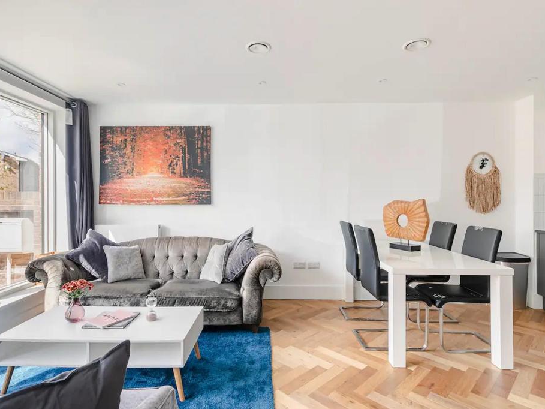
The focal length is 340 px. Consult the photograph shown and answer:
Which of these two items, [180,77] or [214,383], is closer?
[214,383]

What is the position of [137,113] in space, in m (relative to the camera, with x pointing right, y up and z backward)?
(-1.67, 1.13, -4.22)

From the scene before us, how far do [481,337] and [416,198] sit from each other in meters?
1.73

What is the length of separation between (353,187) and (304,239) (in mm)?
869

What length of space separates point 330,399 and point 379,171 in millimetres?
2832

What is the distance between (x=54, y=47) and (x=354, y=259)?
303 centimetres

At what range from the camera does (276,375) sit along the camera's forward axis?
7.62 feet

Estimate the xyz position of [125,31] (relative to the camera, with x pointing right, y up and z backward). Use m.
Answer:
(-1.03, 1.21, -2.38)

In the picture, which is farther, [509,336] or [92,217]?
[92,217]

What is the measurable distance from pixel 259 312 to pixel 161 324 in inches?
39.4

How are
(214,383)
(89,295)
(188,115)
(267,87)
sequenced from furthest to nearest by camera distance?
(188,115), (267,87), (89,295), (214,383)

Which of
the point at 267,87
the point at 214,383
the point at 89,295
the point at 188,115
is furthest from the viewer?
the point at 188,115

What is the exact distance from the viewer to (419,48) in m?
2.67

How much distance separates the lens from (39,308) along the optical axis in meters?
3.42

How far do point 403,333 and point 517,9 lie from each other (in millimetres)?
2203

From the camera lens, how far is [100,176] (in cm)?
416

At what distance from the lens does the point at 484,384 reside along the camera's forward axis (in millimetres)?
2227

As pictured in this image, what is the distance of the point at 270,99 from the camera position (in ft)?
13.2

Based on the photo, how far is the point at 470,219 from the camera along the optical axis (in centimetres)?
421

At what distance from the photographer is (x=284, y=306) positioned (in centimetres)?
390

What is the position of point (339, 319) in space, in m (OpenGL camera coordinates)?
(0.67, -1.15, -3.48)

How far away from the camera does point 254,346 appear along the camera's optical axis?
9.10 feet

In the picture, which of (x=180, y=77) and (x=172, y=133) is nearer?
(x=180, y=77)
